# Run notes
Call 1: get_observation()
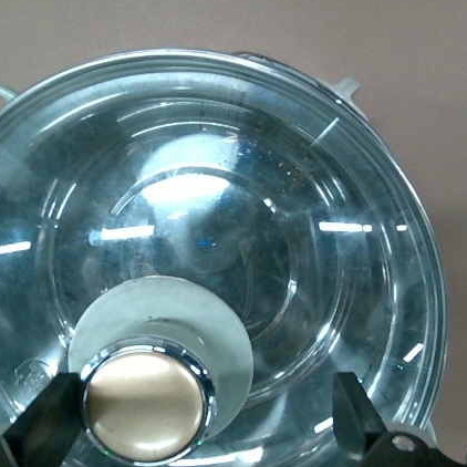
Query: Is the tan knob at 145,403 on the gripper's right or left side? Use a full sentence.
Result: In this image, the tan knob at 145,403 sits on the gripper's left.
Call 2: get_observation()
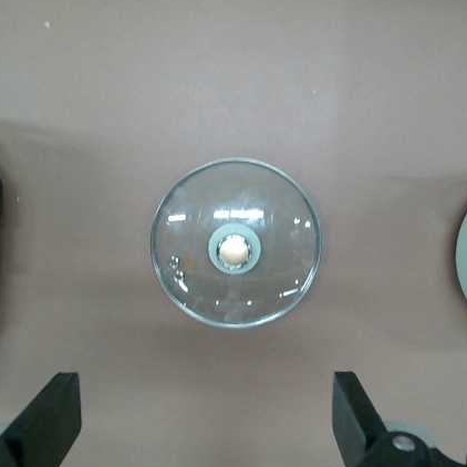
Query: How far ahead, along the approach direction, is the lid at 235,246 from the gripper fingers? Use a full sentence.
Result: Counting only the direction the gripper points, the lid at 235,246 is ahead of the jaw tips by 39.3 cm.
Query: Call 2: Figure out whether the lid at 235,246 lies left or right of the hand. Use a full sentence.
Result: With respect to the fingers, the lid at 235,246 is located on the right.
